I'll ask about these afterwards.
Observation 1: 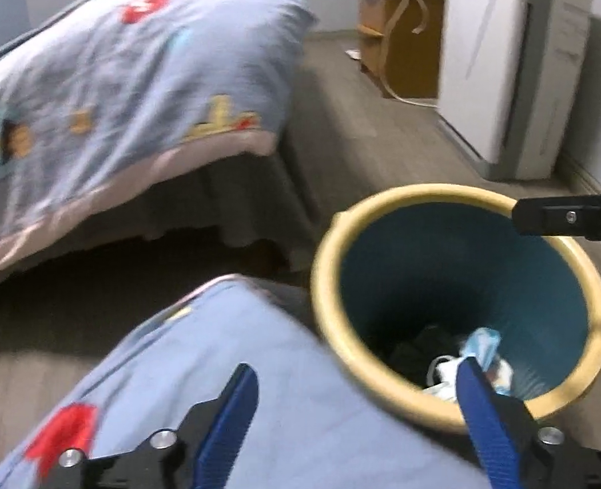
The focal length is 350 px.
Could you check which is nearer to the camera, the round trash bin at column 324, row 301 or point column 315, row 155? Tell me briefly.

Closer: the round trash bin at column 324, row 301

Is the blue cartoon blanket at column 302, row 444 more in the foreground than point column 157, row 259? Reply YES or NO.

YES

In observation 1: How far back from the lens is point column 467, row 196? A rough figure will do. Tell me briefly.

Around 342 millimetres.

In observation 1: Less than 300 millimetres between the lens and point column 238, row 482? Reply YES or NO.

YES

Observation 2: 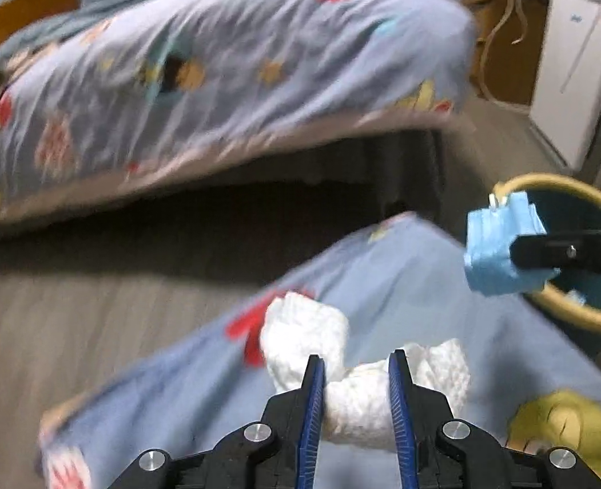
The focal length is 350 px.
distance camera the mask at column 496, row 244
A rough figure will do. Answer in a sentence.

The mask at column 496, row 244 sits about 179 millimetres away.

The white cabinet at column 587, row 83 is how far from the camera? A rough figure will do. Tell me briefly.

Around 642 millimetres.

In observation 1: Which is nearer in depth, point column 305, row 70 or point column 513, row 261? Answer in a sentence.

The closer one is point column 513, row 261.

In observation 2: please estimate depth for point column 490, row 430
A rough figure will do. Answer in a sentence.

Point column 490, row 430 sits about 223 millimetres away.

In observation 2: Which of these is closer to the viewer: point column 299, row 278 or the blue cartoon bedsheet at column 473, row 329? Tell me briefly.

Going with the blue cartoon bedsheet at column 473, row 329.

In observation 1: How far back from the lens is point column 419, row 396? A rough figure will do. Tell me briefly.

Approximately 191 millimetres.

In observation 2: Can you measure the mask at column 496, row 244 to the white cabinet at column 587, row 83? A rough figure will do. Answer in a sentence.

The distance is about 914 millimetres.

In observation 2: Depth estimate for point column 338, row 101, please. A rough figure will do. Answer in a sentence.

That's 446 millimetres.

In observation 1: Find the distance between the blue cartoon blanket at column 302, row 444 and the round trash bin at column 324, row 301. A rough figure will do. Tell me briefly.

Somewhere around 105 millimetres.

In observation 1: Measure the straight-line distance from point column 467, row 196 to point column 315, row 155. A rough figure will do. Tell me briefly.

Best guess: 685 millimetres.

